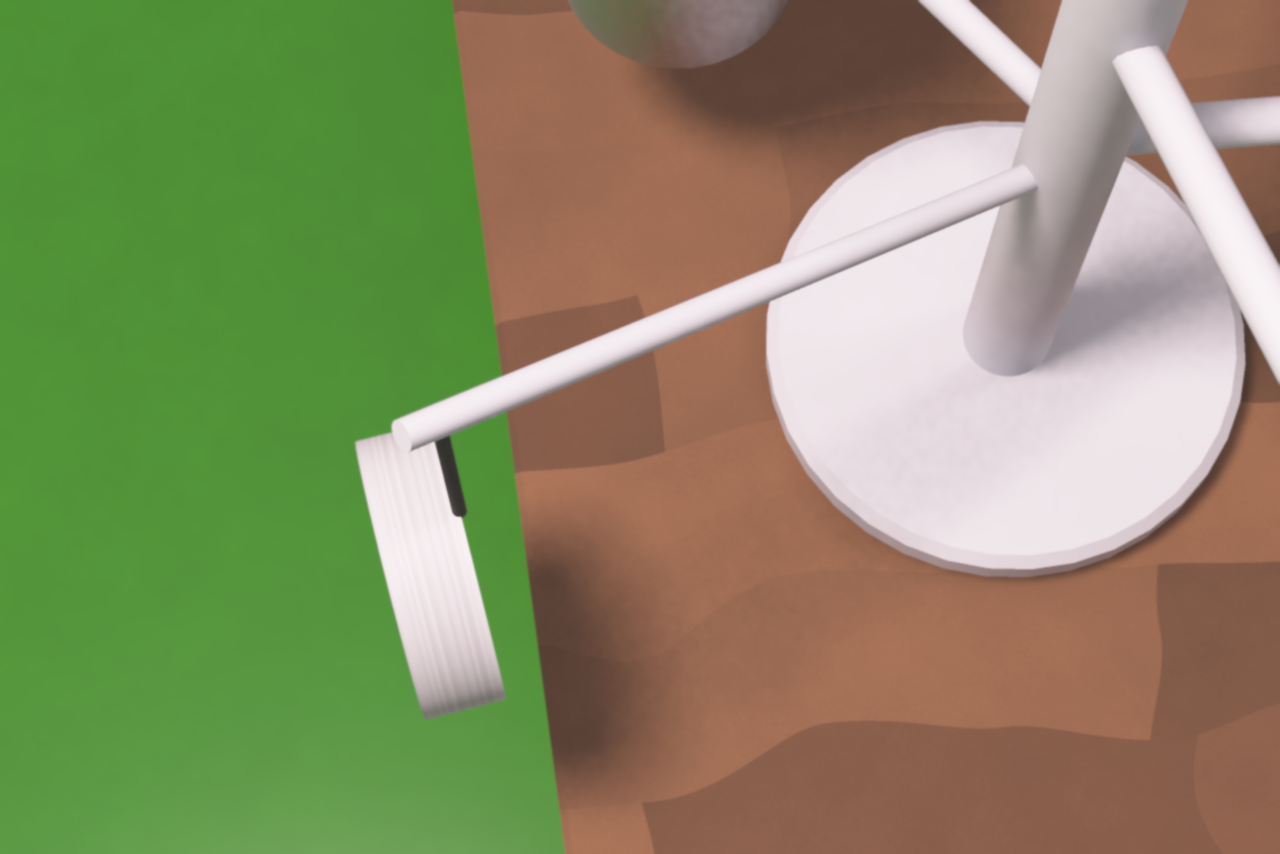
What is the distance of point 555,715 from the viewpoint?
28.15 inches

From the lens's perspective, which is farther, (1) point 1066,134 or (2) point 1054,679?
(2) point 1054,679

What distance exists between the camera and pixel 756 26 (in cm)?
68.4

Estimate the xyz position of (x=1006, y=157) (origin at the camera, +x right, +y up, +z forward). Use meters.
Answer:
(0.102, 0.075, 0.750)

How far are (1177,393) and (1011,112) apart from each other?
0.324 feet

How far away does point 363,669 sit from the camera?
1482mm

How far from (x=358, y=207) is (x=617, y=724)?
2.933ft

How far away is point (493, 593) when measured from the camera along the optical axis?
1.496 metres

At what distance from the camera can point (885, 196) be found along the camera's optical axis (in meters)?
0.747

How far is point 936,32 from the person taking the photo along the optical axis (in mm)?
778

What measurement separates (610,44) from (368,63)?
3.032ft

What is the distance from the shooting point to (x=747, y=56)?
77.6 centimetres

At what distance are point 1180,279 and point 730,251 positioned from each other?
0.124m

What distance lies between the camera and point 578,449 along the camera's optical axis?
738mm

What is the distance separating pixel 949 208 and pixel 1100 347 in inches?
5.67

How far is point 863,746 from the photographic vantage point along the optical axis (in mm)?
712

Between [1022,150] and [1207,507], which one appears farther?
[1207,507]

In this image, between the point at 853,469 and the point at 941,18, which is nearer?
the point at 941,18

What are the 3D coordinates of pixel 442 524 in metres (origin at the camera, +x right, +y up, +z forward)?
(-0.043, -0.021, 0.593)

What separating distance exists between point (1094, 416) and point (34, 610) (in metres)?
0.899

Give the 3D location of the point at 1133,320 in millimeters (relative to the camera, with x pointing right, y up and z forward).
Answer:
(134, 29, 735)
